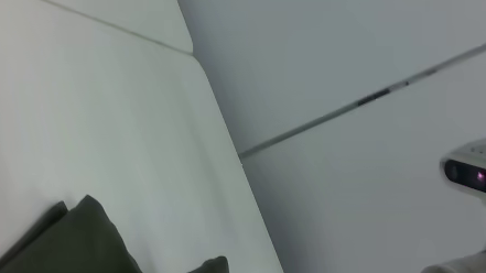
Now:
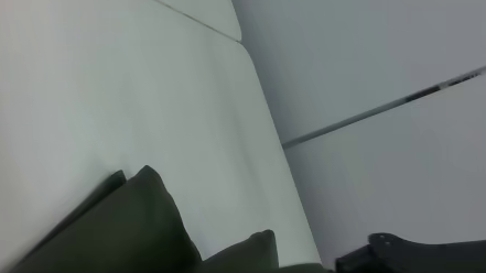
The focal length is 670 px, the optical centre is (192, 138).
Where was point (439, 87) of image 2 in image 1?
[389, 89]
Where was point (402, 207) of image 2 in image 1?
[361, 210]
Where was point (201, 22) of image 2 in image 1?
[149, 38]
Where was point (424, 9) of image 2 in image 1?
[371, 13]
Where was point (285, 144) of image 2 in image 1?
[243, 154]
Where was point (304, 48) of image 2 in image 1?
[257, 57]
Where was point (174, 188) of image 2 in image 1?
[123, 213]
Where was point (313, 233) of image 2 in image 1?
[276, 241]
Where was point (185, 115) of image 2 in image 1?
[134, 135]
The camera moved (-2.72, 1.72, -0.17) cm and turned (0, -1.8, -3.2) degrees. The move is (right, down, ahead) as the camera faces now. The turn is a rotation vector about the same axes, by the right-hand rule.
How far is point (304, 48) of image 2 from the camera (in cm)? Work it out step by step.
In image 1: (257, 57)
Lens distortion: small
Without the rotation = (257, 57) rotated by (0, 1.8, 3.2) degrees = (283, 61)
Parallax in x = 283 − 304 = -21 px
Pixels from centre = 283 − 192 = 91 px
Depth = (focal length × move right − pixels from centre × move ahead) / parallax = (670 × (-2.72) − 91 × (-0.17)) / (-21) = (-1822.4 − (-15.47)) / (-21) = -1806.93 / (-21) = 86.0 cm
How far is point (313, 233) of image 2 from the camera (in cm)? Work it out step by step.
In image 1: (276, 241)
Lens distortion: small
Without the rotation = (276, 241) rotated by (0, 1.8, 3.2) degrees = (292, 247)
Parallax in x = 292 − 313 = -21 px
Pixels from centre = 292 − 192 = 100 px
Depth = (focal length × move right − pixels from centre × move ahead) / parallax = (670 × (-2.72) − 100 × (-0.17)) / (-21) = (-1822.4 − (-17)) / (-21) = -1805.4 / (-21) = 86.0 cm
